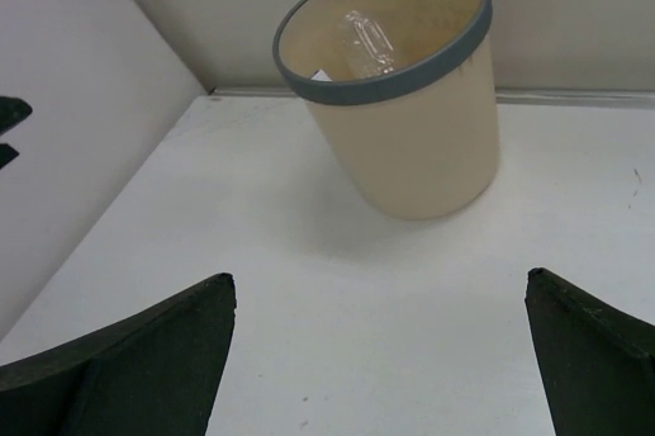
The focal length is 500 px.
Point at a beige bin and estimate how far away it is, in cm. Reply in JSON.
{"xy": [385, 48], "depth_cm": 67.5}
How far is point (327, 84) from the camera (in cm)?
47.1
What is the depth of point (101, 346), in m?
0.09
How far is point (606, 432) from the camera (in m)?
0.09
